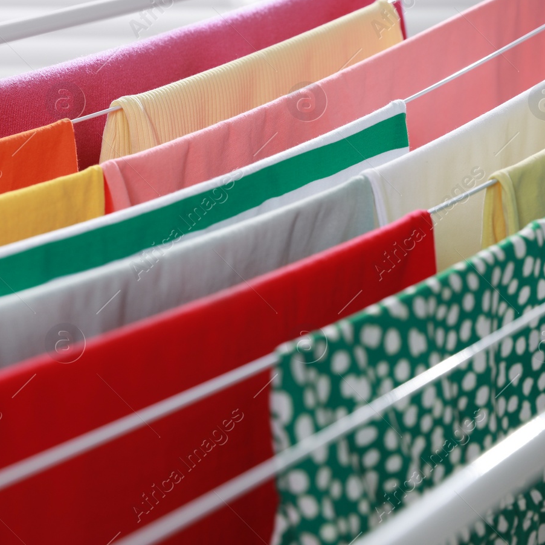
- the hanging laundry at pixel column 72, row 241 camera range (centimeters): 71
